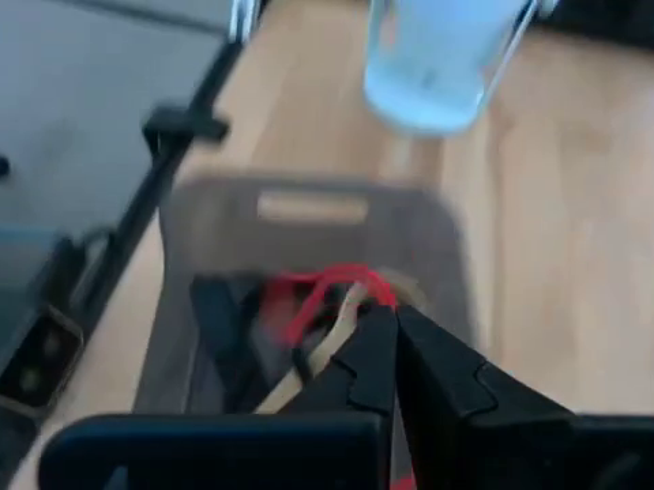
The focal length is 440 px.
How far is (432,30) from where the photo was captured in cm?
29.2

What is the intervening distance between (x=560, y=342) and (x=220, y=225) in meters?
0.225

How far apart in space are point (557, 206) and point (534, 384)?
14.1cm

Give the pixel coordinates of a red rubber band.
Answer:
(318, 294)

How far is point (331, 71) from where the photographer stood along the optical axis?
0.386 meters

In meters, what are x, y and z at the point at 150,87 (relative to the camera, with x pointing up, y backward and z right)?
(0.529, -1.515, -0.592)

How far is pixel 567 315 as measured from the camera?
0.274 metres

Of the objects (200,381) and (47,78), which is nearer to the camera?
(200,381)

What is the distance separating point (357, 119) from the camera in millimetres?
355

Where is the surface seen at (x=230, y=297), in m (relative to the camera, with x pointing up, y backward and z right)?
(-0.028, -0.242, -0.052)

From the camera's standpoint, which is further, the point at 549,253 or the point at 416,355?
the point at 549,253

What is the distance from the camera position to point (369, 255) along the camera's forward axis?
260mm

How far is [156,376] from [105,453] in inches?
8.74

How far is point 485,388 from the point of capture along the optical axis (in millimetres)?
64

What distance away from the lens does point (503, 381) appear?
66 millimetres

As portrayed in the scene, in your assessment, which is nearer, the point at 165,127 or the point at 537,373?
the point at 537,373

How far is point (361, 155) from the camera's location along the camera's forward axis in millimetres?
335

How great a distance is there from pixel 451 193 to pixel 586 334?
129mm
